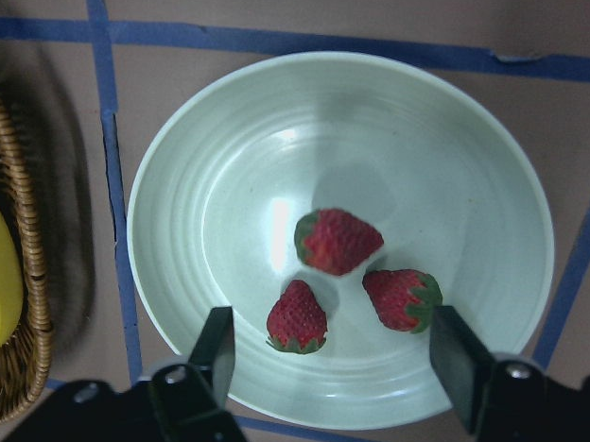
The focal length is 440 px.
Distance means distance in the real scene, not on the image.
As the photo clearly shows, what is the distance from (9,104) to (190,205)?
10.7 cm

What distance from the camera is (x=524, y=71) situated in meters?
0.181

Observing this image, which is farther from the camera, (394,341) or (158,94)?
(394,341)

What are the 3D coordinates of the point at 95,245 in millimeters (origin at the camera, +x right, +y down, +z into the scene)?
(-114, 14, 256)

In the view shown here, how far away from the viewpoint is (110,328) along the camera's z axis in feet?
0.921

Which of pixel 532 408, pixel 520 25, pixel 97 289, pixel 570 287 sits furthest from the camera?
pixel 97 289

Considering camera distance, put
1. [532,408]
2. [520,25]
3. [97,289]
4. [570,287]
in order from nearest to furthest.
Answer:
[532,408]
[520,25]
[570,287]
[97,289]

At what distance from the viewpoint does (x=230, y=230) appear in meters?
0.230

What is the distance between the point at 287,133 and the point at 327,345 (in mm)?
121

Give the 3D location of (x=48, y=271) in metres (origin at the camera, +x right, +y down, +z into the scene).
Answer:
(-0.149, 0.031, 0.269)

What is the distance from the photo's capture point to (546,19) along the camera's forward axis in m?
0.172

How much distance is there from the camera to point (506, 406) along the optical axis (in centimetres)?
8.6

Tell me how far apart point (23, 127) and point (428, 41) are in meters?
0.205

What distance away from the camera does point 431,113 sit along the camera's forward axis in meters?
0.182

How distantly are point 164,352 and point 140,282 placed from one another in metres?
0.076

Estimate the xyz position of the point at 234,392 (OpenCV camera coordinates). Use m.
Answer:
(-0.034, 0.097, 0.250)

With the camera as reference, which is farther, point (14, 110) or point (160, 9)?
point (14, 110)

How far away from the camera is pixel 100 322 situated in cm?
28.0

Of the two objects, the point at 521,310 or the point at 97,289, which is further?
the point at 97,289

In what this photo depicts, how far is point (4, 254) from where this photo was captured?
0.761ft

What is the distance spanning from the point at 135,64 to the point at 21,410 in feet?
0.706

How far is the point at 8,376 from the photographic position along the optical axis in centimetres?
28.1

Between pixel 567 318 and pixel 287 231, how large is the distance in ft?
0.492
